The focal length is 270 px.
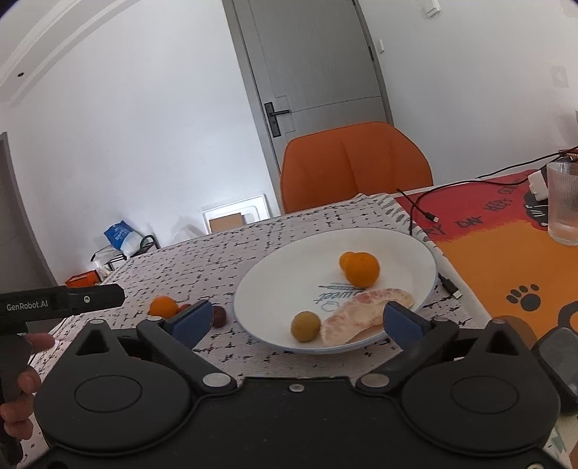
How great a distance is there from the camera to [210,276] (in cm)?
40.5

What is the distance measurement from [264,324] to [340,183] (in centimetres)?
64.7

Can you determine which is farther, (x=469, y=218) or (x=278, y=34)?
(x=278, y=34)

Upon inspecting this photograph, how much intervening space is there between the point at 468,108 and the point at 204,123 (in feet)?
5.075

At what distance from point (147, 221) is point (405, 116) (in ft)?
6.455

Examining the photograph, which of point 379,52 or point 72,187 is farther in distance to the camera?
point 72,187

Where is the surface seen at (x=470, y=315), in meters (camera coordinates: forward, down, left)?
(0.199, 0.069, -0.156)

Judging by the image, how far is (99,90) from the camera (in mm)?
1442

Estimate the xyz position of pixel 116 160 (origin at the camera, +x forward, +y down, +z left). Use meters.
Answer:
(1.682, -0.601, 1.392)

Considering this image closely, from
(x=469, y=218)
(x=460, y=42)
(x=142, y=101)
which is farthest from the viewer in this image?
(x=142, y=101)

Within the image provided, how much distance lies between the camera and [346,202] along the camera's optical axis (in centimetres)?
57.0

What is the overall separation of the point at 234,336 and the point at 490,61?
38.81 inches

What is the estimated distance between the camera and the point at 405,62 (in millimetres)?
1124

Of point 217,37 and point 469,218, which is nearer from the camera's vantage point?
point 469,218

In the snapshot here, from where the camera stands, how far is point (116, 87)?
1455 mm

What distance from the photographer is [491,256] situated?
275 mm

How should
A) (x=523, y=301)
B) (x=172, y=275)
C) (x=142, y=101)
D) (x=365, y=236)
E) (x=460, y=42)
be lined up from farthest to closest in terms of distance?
(x=142, y=101) > (x=460, y=42) > (x=172, y=275) > (x=365, y=236) > (x=523, y=301)

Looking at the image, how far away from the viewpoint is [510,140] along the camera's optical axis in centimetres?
61.5

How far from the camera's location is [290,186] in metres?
0.764

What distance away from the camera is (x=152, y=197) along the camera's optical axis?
181.0 cm

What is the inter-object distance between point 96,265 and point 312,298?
2247 millimetres

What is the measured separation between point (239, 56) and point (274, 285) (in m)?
1.715

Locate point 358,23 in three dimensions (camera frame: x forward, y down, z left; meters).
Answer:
(1.353, -1.440, -0.411)
